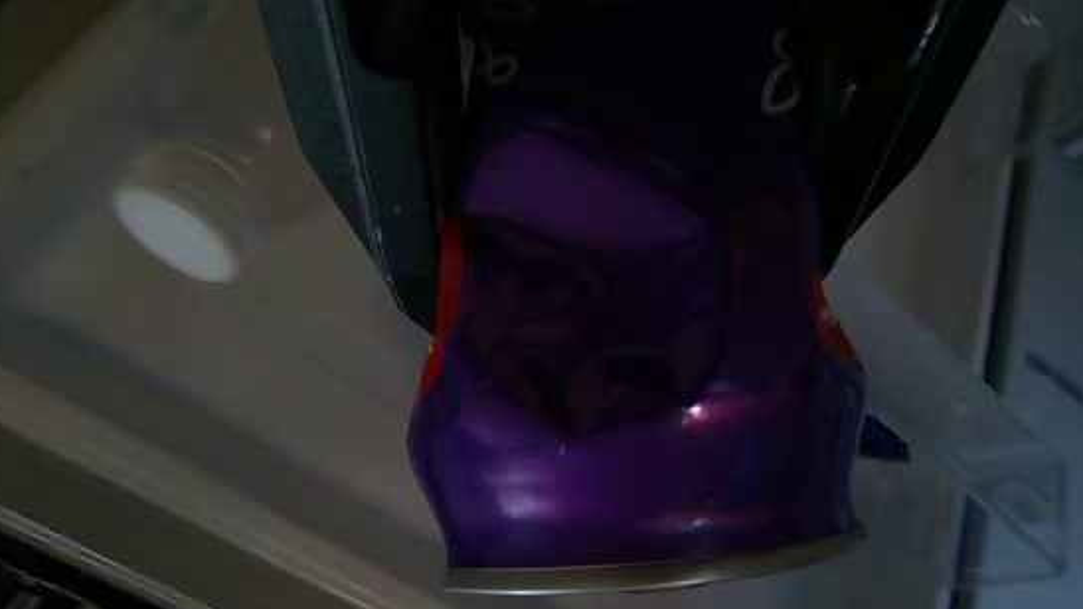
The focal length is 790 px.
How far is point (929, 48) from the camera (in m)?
0.068
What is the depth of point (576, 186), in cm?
7.2
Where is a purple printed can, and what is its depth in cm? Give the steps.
Position in the image: (639, 406)
Endpoints: (443, 262), (817, 262)
Size in pixels = 817 − 443 = 374 px
Physical size ≈ 3.5 cm
Depth = focal length × physical size / size in pixels = 790 × 3.5 / 374 = 7.4 cm
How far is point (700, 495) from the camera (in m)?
0.068
